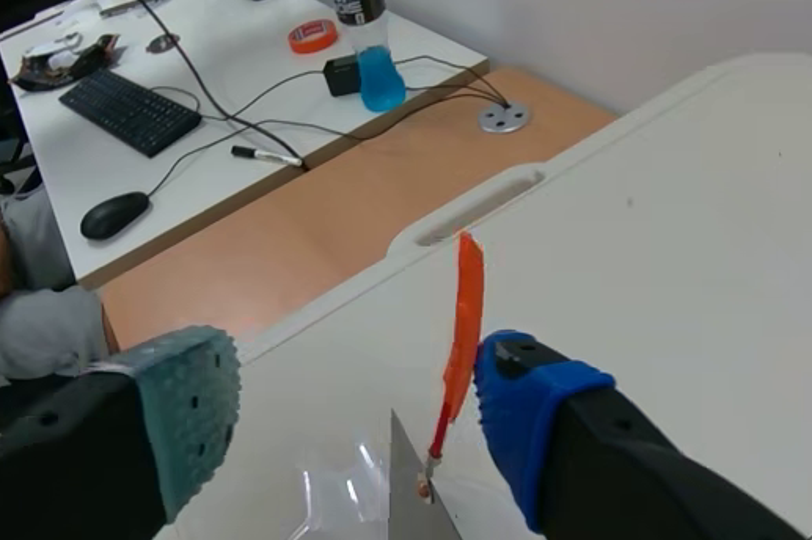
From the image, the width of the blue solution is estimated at 6 centimetres.
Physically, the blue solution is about 9 centimetres in length.
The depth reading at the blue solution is 92 centimetres.
